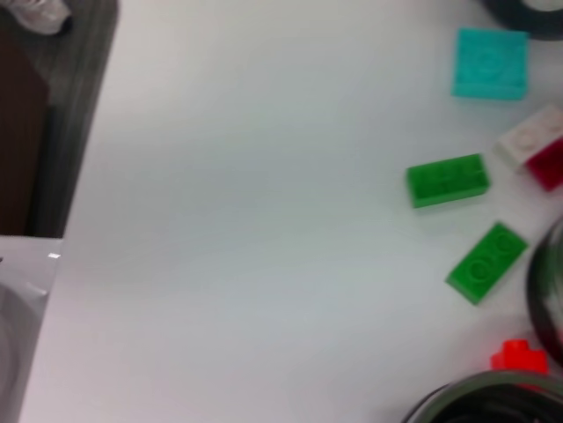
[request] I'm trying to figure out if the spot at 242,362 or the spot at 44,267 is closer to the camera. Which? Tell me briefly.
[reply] The spot at 242,362, I think.
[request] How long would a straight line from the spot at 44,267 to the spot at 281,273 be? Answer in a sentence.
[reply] My estimate is 25.9 inches.
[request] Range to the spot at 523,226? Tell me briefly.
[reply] About 9.0 inches from the camera.
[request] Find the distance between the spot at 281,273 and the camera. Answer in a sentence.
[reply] Its depth is about 9.0 inches.
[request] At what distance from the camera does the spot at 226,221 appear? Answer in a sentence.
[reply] The spot at 226,221 sits about 9.4 inches away.
